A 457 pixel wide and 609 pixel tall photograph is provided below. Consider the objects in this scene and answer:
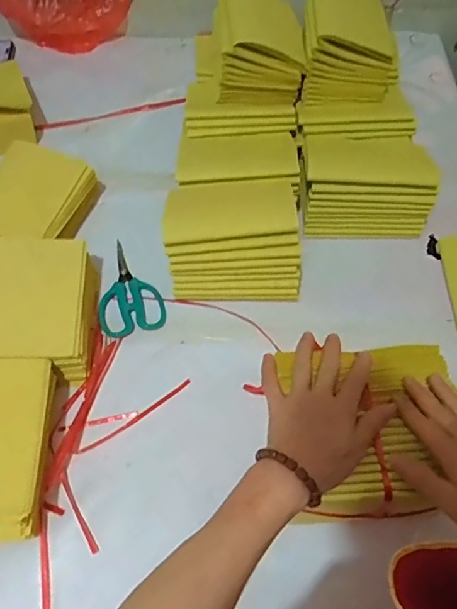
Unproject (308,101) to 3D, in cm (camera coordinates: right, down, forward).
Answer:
(12.1, -30.5, 73.4)

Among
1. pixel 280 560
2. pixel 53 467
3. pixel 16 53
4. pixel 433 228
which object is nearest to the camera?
pixel 280 560

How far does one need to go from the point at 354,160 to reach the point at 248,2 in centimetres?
27.2

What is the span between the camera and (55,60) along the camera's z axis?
3.374 ft

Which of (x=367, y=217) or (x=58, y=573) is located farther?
(x=367, y=217)

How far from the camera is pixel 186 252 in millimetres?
587

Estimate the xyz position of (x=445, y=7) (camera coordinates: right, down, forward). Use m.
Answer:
(0.417, -0.569, 0.938)

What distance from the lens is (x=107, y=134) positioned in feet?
2.763

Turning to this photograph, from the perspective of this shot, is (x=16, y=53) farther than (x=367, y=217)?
Yes

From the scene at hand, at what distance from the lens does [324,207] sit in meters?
0.656

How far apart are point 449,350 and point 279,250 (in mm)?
262

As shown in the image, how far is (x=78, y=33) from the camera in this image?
3.055ft

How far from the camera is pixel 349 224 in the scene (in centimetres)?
67.0

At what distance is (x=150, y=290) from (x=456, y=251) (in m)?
0.412

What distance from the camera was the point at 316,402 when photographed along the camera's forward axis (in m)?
0.421

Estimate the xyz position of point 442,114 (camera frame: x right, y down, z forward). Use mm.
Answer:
(353, -314, 807)

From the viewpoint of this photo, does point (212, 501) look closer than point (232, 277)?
Yes

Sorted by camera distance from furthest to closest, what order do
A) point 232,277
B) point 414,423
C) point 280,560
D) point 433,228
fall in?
point 433,228, point 232,277, point 280,560, point 414,423

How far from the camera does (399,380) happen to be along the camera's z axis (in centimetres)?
45.1

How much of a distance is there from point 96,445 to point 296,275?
12.10 inches

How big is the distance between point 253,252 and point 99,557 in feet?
1.198

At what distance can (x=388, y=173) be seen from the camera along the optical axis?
25.17 inches
